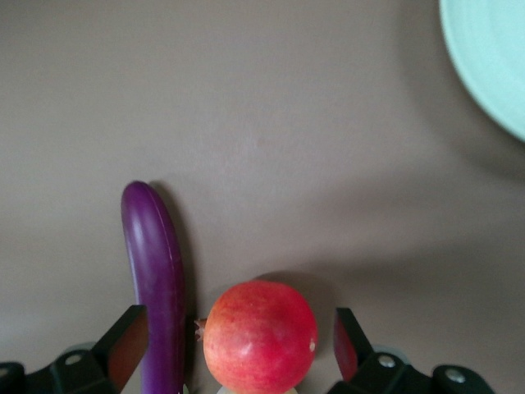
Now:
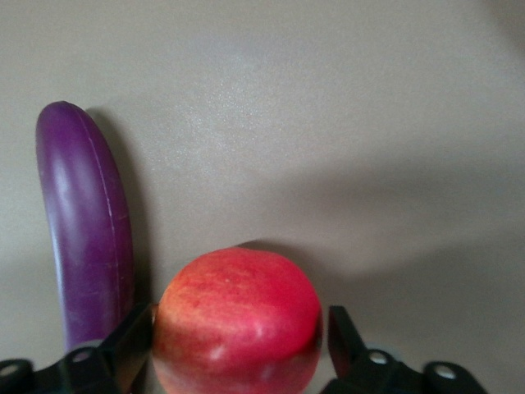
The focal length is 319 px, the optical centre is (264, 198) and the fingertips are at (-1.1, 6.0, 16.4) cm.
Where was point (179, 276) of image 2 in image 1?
[219, 300]
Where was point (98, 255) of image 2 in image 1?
[164, 286]
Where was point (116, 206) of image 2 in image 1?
[174, 252]
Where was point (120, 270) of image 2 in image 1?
[177, 296]
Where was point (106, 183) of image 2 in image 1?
[167, 236]
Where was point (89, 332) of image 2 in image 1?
[158, 339]
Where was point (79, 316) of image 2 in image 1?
[152, 328]
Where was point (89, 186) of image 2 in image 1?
[156, 239]
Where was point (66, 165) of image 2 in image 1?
[141, 225]
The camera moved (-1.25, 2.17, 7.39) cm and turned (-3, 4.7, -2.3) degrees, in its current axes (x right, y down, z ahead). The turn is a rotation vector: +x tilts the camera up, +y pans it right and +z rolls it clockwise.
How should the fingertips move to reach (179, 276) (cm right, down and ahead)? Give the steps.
Same point in image 1: (219, 300)
Lens distortion: small
Corrected for the turn = (219, 300) rotated by (3, -4.7, 2.3) degrees = (189, 281)
Parallax in x = 189 - 179 = 10 px
Pixels from centre = 189 - 264 = -75 px
Depth = (focal length * move right - pixels from centre * move ahead) / parallax = (319 * (-1.25) - (-75) * 7.39) / 10 = (-398.75 - (-554.25)) / 10 = 155.5 / 10 = 15.6 cm
Right of the camera = (x - centre x) * depth / focal length = (179 - 264) * 15.6 / 319 = -4.2 cm
Down from the camera = (y - centre y) * depth / focal length = (276 - 198) * 15.6 / 319 = 3.8 cm
Offset = (right, down, depth) - fingertips = (-4.2, 3.8, 15.6) - (-1.1, 6.0, 16.4) = (-3.1, -2.2, -0.8) cm
Between the fingers? no
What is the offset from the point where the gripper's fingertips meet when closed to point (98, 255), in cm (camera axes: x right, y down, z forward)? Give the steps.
Same point in image 1: (164, 286)
Lens distortion: small
Corrected for the turn = (164, 286) rotated by (3, -4.7, 2.3) degrees = (133, 266)
Parallax in x = 133 - 98 = 35 px
Pixels from centre = 133 - 264 = -131 px
Depth = (focal length * move right - pixels from centre * move ahead) / parallax = (319 * (-1.25) - (-131) * 7.39) / 35 = (-398.75 - (-968.09)) / 35 = 569.34 / 35 = 16.3 cm
Right of the camera = (x - centre x) * depth / focal length = (98 - 264) * 16.3 / 319 = -8.5 cm
Down from the camera = (y - centre y) * depth / focal length = (255 - 198) * 16.3 / 319 = 2.9 cm
Offset = (right, down, depth) - fingertips = (-8.5, 2.9, 16.3) - (-1.1, 6.0, 16.4) = (-7.4, -3.1, -0.1) cm
Between the fingers? no
